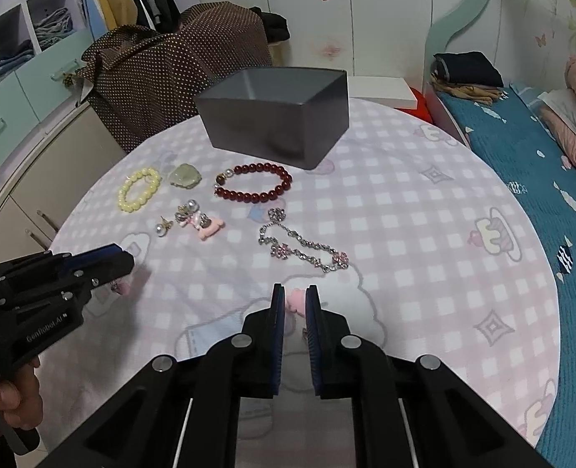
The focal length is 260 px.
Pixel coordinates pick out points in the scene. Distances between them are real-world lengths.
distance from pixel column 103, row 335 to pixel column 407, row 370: 21.9 cm
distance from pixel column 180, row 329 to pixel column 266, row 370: 11.6 cm
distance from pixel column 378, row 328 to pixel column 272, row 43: 119.3 cm
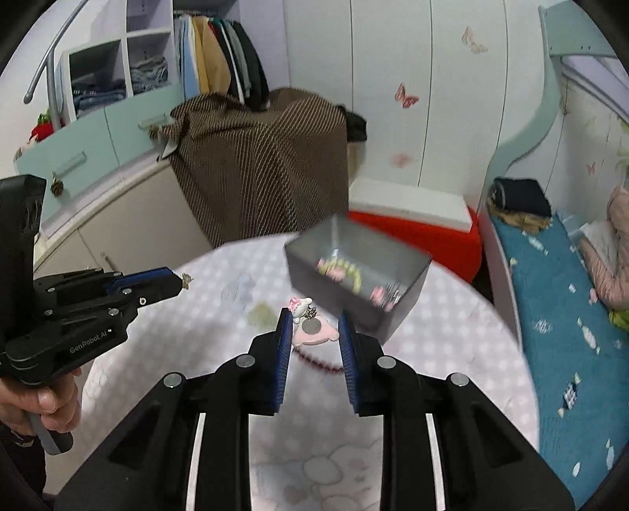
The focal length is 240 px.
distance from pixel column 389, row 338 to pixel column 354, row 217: 92.0 cm
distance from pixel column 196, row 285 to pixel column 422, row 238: 98.4 cm
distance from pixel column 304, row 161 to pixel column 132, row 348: 66.3 cm
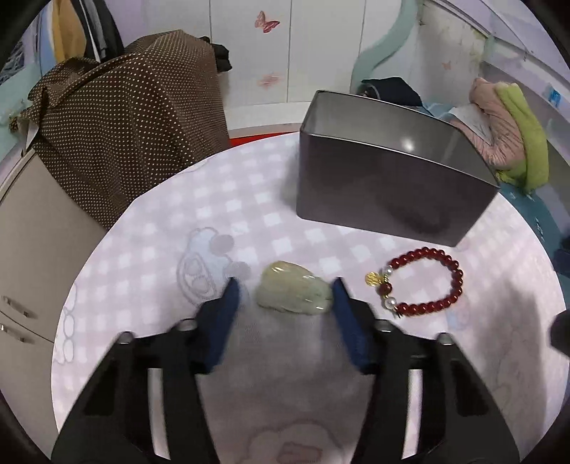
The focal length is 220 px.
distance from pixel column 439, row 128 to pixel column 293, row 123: 86.2 cm
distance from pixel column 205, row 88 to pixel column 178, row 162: 31.5 cm
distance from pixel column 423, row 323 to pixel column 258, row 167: 18.2 cm
